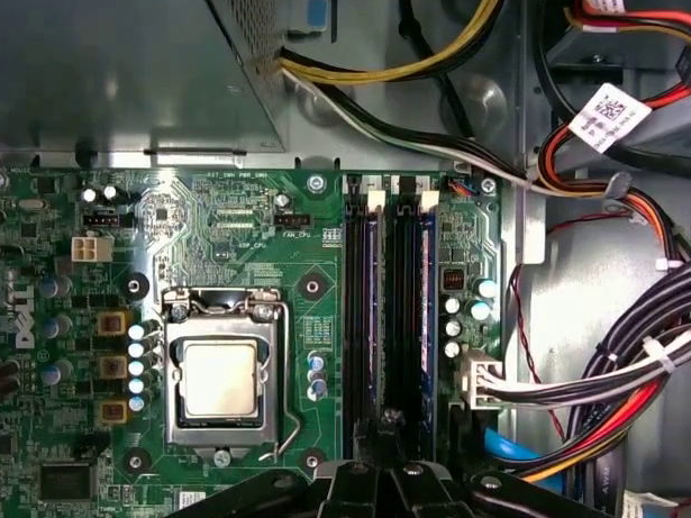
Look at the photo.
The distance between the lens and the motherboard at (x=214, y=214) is 18.9 cm.
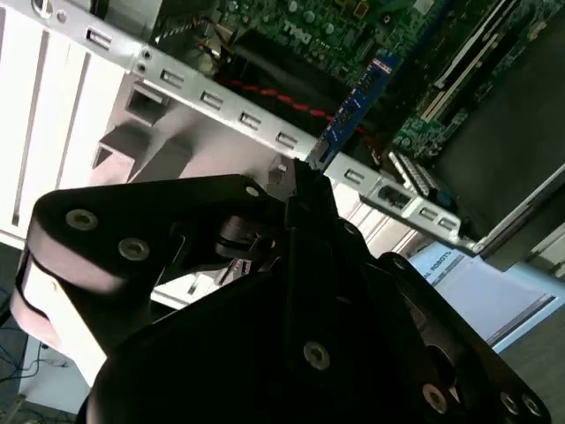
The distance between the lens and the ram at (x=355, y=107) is 14.6 cm.
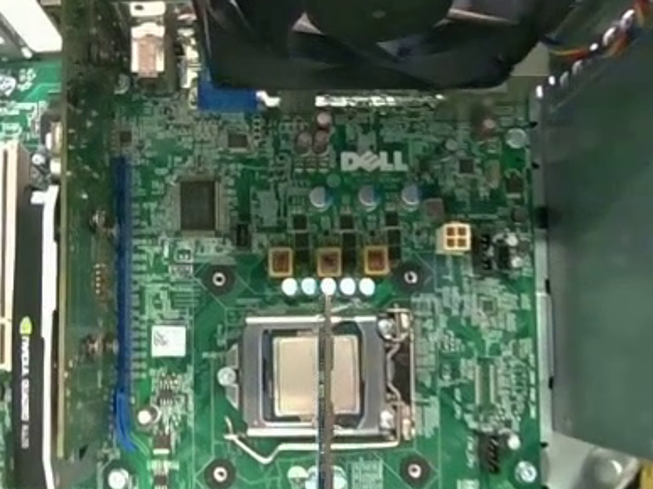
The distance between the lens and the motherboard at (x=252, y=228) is 26.4 cm.
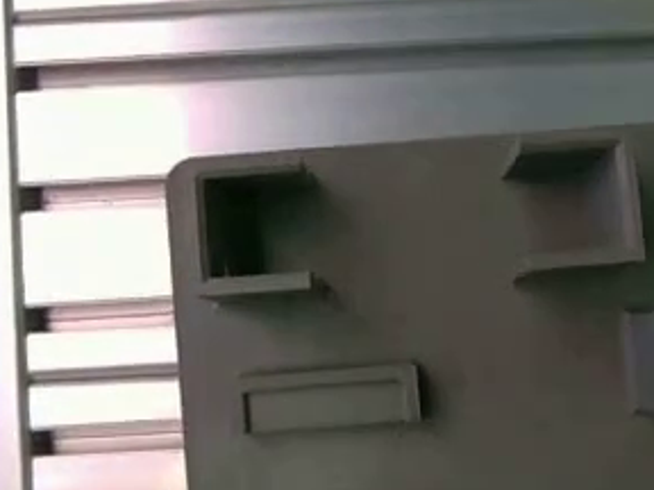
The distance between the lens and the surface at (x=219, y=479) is 28.2 cm.
